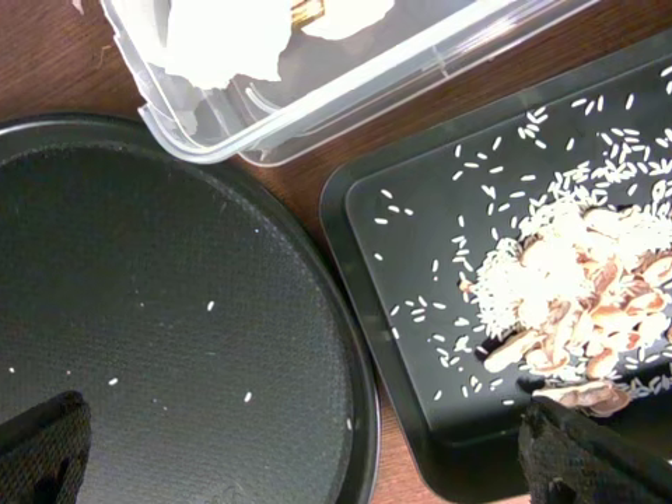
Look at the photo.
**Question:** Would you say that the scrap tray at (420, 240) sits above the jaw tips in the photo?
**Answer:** Yes

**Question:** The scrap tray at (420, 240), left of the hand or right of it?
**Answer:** Right

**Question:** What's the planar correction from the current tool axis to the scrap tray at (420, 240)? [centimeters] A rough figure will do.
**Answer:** Right by 6 centimeters, then down by 3 centimeters

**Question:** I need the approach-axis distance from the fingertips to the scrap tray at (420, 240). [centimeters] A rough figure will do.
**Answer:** 16 centimeters

